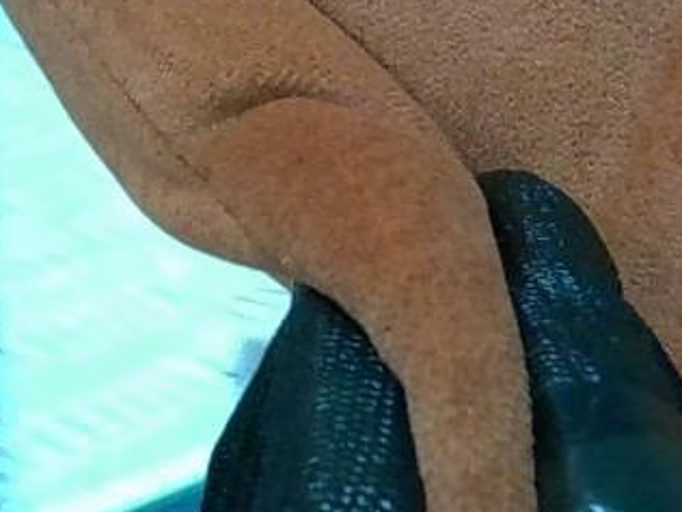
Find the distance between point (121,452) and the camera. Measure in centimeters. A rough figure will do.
45
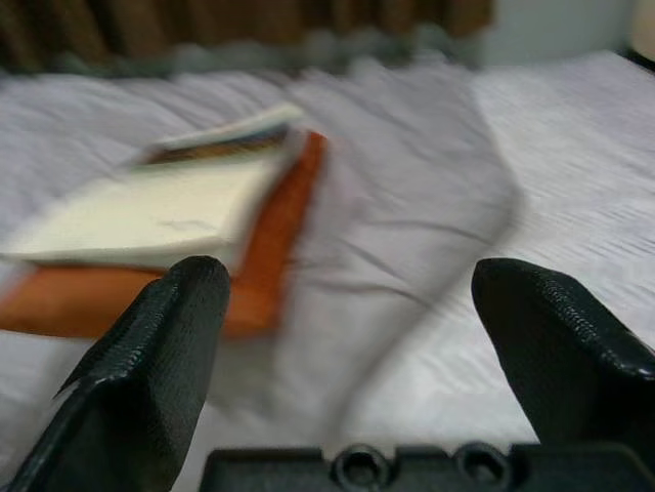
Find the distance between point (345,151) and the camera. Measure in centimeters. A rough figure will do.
72
